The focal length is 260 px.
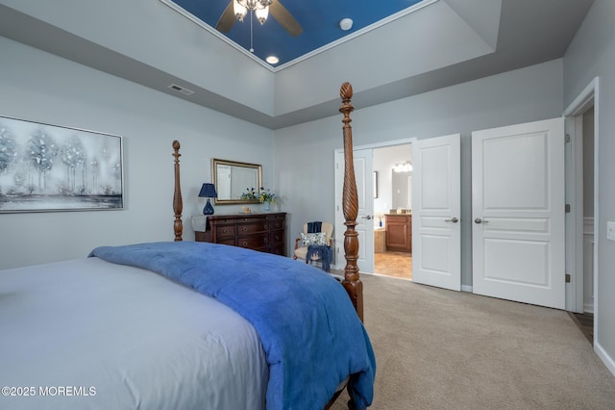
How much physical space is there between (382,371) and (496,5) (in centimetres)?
317

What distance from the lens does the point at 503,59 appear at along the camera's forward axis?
2.94 meters

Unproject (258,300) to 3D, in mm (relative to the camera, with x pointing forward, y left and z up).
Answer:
(1027, 195, -378)

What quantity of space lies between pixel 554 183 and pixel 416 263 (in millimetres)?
1812

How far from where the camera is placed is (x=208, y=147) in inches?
165

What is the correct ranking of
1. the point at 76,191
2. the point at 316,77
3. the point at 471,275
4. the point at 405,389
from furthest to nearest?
the point at 316,77, the point at 471,275, the point at 76,191, the point at 405,389

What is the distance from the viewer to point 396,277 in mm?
4070

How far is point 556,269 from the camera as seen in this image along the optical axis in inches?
112

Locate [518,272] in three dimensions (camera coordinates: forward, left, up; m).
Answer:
(3.04, -2.46, -0.79)

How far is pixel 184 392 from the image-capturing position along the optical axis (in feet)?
2.38

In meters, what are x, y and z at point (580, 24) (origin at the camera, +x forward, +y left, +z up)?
(2.37, -2.49, 1.64)

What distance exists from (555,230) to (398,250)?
3648mm

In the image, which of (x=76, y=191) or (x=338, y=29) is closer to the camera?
(x=76, y=191)

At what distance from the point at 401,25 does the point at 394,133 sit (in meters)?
1.38

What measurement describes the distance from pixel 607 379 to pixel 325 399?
2.05 meters

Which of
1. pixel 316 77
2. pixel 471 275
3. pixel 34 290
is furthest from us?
pixel 316 77

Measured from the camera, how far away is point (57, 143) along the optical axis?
2762mm

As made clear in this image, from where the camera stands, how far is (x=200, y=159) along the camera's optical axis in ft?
13.4

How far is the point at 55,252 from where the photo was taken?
2.76m

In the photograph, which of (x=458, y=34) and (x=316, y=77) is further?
(x=316, y=77)

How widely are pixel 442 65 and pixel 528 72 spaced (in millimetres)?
1046

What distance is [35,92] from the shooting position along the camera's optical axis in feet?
8.70

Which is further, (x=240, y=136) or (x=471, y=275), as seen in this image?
(x=240, y=136)
